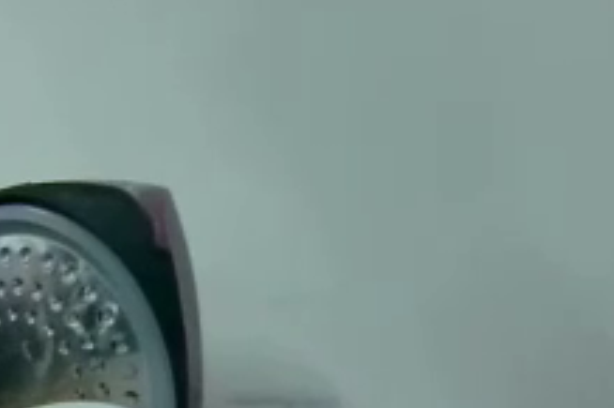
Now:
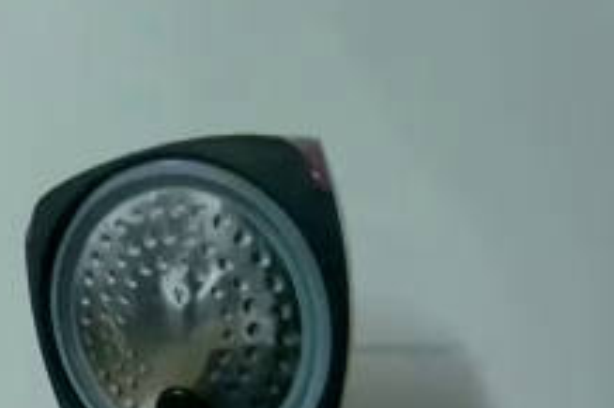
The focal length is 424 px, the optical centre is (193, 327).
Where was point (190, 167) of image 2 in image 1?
[37, 214]
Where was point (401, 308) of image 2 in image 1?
[275, 357]
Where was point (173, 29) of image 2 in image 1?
[64, 54]
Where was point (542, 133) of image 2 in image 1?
[429, 178]
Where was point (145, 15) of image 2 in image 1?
[39, 37]
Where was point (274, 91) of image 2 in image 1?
[157, 125]
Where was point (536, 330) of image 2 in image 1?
[415, 383]
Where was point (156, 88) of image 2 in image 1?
[42, 115]
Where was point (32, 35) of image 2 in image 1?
out of view
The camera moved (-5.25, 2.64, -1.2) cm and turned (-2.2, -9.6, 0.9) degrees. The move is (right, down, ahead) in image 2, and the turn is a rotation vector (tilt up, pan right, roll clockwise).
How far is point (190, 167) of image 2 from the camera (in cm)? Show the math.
In image 1: (37, 214)
Lens distortion: too large to triangulate
Depth: about 26.3 cm
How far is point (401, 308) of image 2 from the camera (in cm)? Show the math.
In image 1: (275, 357)
Lens distortion: too large to triangulate
Depth: about 34.0 cm
